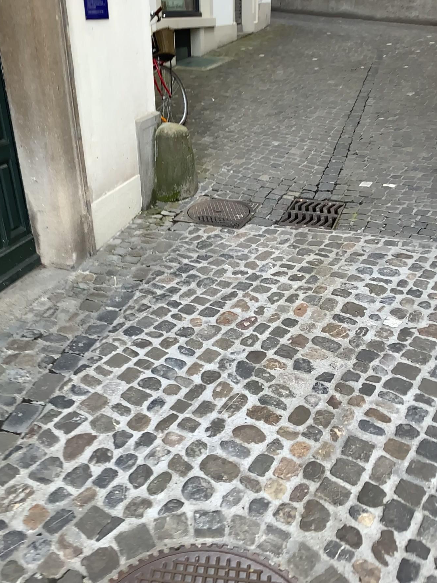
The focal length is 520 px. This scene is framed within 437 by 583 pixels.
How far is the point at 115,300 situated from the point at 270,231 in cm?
128

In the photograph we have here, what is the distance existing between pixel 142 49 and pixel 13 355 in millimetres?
2180

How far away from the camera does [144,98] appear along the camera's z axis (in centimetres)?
356

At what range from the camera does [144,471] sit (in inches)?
71.4

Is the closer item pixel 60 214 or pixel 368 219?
pixel 60 214

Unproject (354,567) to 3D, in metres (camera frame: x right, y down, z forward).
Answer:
(0.38, 0.77, 1.50)

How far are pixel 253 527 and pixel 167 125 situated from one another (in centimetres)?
321

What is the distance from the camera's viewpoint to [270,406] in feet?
6.76

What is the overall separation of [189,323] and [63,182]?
45.2 inches

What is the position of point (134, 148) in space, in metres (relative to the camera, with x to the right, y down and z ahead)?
(-0.59, -1.01, 3.64)

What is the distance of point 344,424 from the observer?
1969 mm

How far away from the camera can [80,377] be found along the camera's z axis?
228 centimetres

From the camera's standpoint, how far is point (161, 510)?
5.50 ft

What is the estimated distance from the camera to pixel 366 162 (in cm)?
455

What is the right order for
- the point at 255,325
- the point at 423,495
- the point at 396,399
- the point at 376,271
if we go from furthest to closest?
the point at 376,271
the point at 255,325
the point at 396,399
the point at 423,495

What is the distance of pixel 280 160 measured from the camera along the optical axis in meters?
4.72

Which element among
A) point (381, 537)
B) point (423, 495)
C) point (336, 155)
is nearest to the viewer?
point (381, 537)

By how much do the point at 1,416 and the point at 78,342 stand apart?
534 mm

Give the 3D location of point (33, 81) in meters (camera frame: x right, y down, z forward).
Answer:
(-0.96, -1.10, 2.69)

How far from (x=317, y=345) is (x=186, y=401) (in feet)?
2.22

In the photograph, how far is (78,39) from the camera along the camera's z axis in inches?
111

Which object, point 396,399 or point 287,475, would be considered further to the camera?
point 396,399

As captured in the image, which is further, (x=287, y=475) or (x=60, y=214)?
(x=60, y=214)
